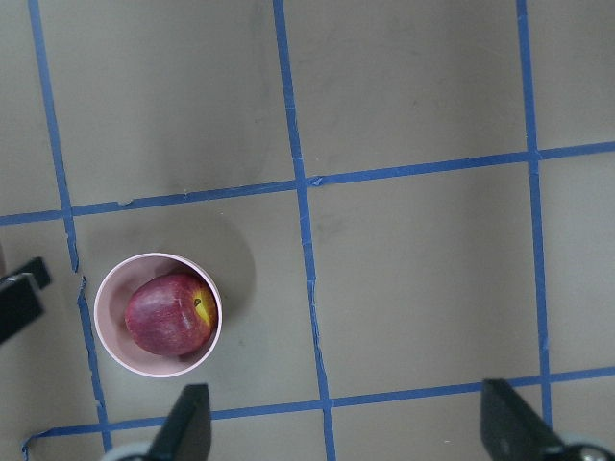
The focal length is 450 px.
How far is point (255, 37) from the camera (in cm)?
44.0
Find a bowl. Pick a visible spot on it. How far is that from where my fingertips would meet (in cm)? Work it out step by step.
Where the fingertips would meet: at (342, 392), depth ≈ 16.0 cm
Bowl: at (133, 273), depth ≈ 44.4 cm
Ahead = object depth − fingertip depth = 44.4 − 16.0 = 28.4 cm
Right of the fingertips ≈ -18.7 cm
Down from the fingertips ≈ -1.7 cm
Straight-line distance = √(ahead² + right² + down²) = √(28.4² + (-18.7)² + (-1.7)²) = 34.0 cm
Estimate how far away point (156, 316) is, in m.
0.397
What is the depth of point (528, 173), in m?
0.453
